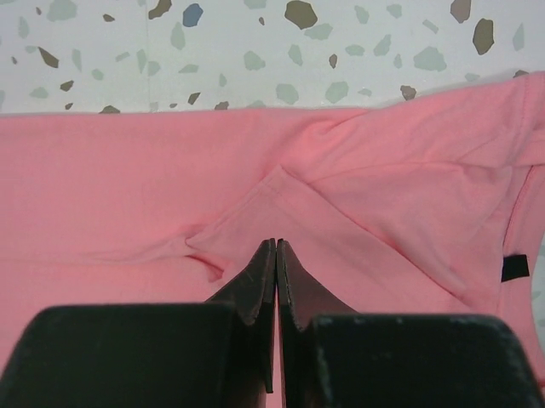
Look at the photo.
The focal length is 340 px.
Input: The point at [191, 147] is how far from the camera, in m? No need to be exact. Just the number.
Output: 0.23
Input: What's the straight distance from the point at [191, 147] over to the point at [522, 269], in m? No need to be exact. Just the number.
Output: 0.23
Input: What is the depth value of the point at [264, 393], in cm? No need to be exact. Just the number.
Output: 7
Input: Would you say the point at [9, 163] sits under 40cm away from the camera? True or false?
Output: true
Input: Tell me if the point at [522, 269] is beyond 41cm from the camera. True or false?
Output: false
